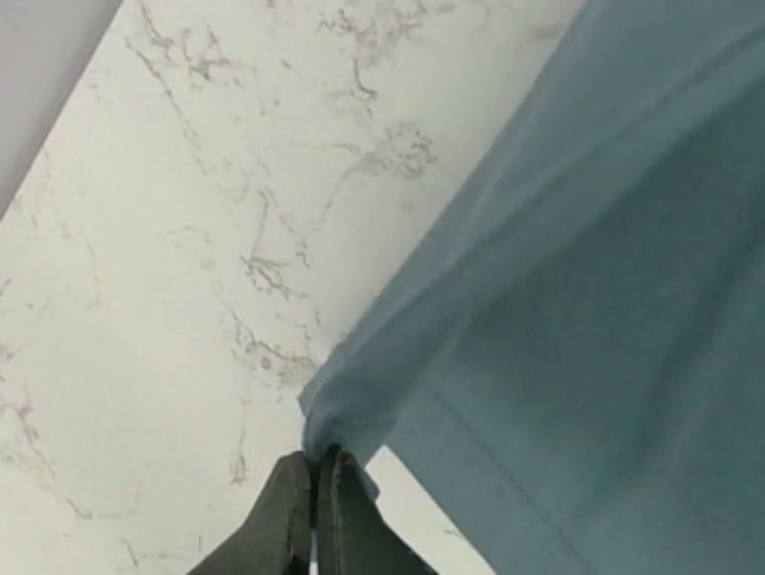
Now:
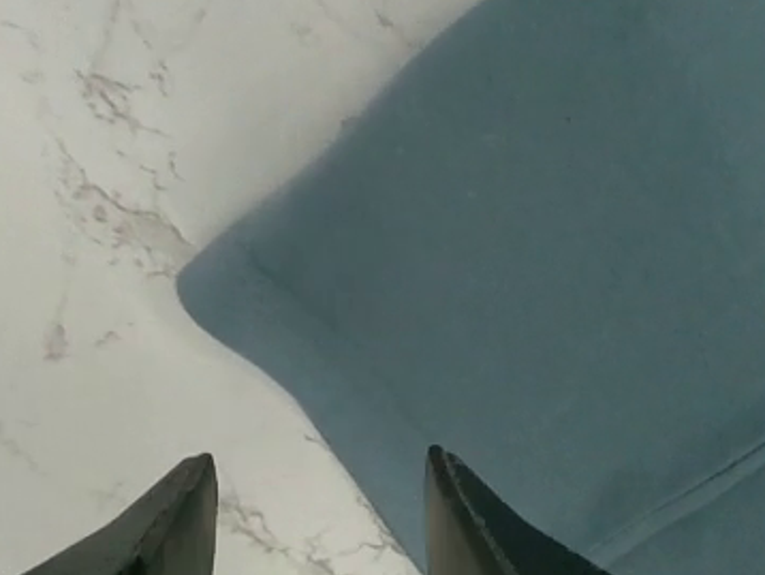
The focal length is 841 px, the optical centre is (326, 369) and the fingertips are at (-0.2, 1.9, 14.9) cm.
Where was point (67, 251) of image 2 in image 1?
[243, 395]
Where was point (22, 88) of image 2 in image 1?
[201, 274]
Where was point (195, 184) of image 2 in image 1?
[335, 331]
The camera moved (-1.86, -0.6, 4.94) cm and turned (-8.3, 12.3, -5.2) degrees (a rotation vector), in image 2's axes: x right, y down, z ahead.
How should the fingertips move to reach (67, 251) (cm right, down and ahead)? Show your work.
In image 1: (243, 395)
Lens distortion: small, but there's too little parallax to triangulate reliably
Estimated depth ~ 24.6 cm
Right of the camera = (x - centre x) * depth / focal length = (67 - 326) * 24.6 / 841 = -7.6 cm
Down from the camera = (y - centre y) * depth / focal length = (251 - 369) * 24.6 / 841 = -3.5 cm
From the fingertips = (right, down, depth) - fingertips = (-7.6, -3.5, 24.6) - (-0.2, 1.9, 14.9) = (-7.4, -5.4, 9.7) cm
Would the fingertips close on that exact spot? no
